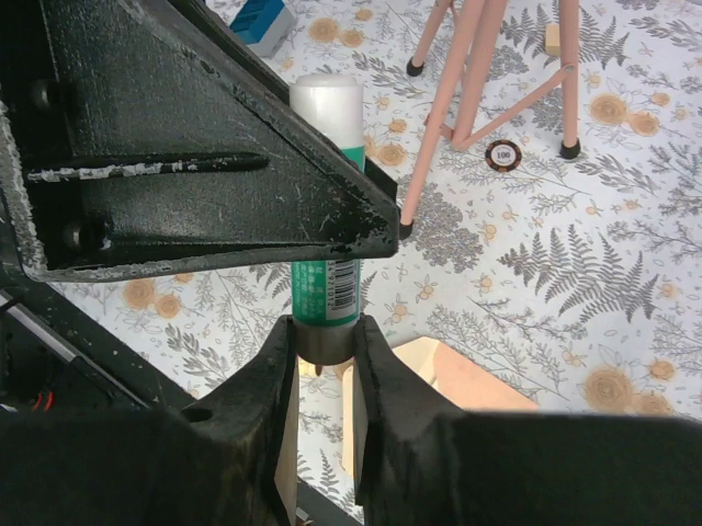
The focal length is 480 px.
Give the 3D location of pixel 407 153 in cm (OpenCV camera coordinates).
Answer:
(6.5, -12.7, 55.6)

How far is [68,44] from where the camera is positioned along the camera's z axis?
0.097m

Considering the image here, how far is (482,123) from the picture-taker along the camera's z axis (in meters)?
0.561

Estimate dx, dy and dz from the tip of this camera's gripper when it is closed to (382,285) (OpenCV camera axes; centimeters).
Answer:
(4.1, 0.4, 36.4)

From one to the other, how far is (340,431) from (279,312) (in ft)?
0.456

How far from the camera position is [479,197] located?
0.534 m

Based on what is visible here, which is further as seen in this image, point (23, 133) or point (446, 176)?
point (446, 176)

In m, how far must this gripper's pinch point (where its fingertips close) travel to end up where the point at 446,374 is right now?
0.358

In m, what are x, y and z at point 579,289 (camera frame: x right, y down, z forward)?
(0.235, 0.028, 0.497)

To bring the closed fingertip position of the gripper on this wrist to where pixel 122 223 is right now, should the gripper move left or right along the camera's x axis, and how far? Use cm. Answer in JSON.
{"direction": "left", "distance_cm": 4.8}

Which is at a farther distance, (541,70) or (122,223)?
(541,70)

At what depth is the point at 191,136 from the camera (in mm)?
103

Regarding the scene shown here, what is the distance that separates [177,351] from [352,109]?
1.518ft

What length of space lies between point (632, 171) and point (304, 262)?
0.526 meters

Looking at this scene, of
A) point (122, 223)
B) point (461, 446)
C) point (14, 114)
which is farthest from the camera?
point (122, 223)

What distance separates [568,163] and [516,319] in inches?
7.44

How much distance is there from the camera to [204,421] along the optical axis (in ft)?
0.229

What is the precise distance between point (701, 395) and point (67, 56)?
1.835 feet

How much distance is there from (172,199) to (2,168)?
0.033 m

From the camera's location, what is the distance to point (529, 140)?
54.9 centimetres

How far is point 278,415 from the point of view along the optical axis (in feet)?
0.239

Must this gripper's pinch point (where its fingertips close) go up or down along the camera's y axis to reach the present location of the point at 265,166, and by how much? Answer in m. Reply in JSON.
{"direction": "up", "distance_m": 0.042}

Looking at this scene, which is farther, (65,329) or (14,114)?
(65,329)

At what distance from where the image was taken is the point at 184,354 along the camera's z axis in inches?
20.02

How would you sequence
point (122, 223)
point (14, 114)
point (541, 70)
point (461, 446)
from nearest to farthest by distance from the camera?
point (461, 446) → point (14, 114) → point (122, 223) → point (541, 70)

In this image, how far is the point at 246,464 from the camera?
4.5 centimetres

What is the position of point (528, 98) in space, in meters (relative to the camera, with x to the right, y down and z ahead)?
(0.160, -0.150, 0.437)
